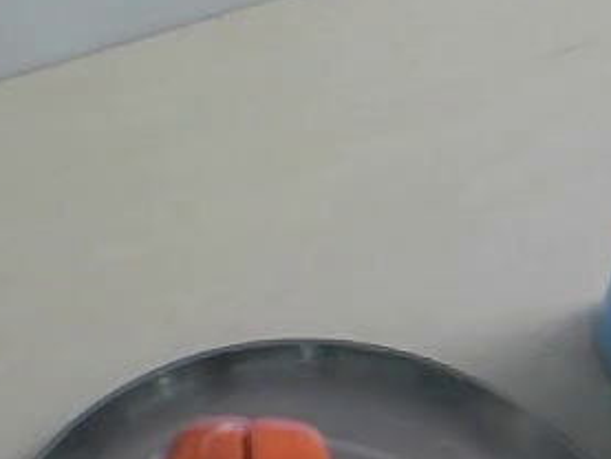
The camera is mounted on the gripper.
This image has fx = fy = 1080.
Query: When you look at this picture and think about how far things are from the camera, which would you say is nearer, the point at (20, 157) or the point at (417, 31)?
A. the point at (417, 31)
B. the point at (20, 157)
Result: B
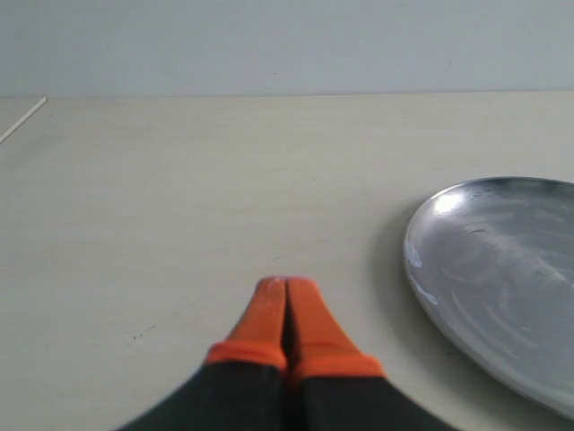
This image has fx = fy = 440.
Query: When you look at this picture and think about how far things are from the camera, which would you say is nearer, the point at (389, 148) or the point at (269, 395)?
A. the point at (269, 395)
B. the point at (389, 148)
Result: A
